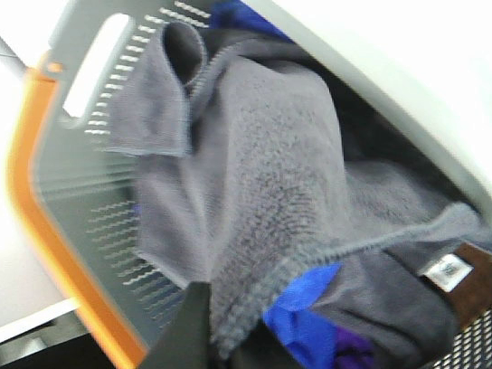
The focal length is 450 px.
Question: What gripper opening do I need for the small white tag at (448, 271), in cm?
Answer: 2.7 centimeters

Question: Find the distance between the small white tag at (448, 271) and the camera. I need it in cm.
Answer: 35.0 centimeters

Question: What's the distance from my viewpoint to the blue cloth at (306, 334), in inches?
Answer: 16.9 inches

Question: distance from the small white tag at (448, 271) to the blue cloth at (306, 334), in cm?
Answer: 14.3 centimeters

